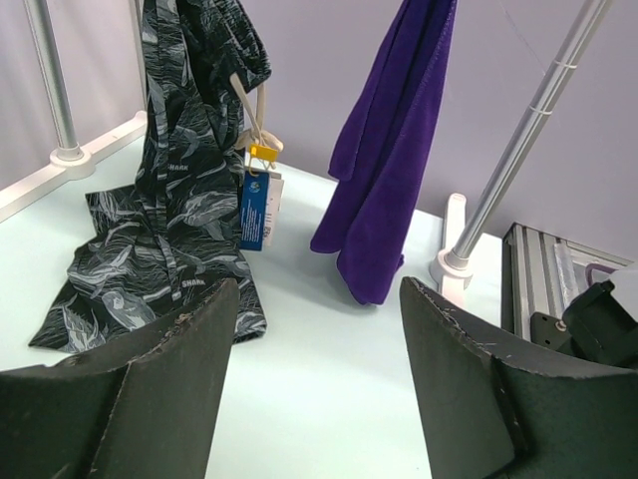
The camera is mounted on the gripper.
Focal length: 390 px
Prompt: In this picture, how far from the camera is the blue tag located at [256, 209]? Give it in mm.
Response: 557 millimeters

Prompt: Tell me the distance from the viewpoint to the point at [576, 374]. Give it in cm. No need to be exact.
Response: 6 centimeters

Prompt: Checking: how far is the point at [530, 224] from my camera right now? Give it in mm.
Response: 678 millimeters

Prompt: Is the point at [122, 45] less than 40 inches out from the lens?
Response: yep

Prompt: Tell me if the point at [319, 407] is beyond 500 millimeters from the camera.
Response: nope

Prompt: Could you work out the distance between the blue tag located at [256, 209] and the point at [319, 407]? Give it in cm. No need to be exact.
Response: 29 centimeters

